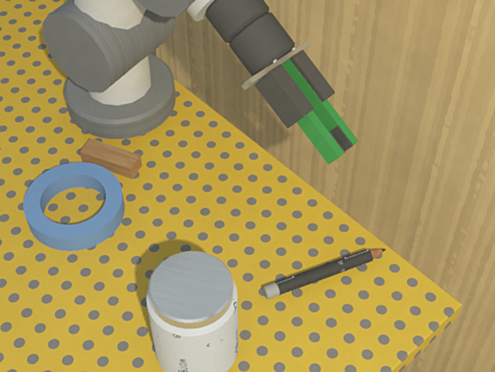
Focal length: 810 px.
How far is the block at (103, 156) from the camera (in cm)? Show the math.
Actual size ≈ 7.5 cm
Endpoints: (82, 149), (139, 168)
Apparent size = sqrt((139 - 82)^2 + (168 - 149)^2) = 60 px
Depth = focal length * actual size / apparent size = 810 * 7.5 / 60 = 101.2 cm
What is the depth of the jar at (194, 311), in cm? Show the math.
Actual size ≈ 8.3 cm
Endpoints: (148, 311), (237, 311)
Apparent size = 237 - 148 = 89 px
Depth = focal length * actual size / apparent size = 810 * 8.3 / 89 = 75.5 cm
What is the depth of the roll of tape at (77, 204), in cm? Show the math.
Actual size ≈ 11.3 cm
Endpoints: (27, 222), (122, 190)
Apparent size = sqrt((122 - 27)^2 + (222 - 190)^2) = 100 px
Depth = focal length * actual size / apparent size = 810 * 11.3 / 100 = 91.5 cm
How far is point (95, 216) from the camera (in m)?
0.924
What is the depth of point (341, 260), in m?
0.896
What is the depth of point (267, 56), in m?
0.834
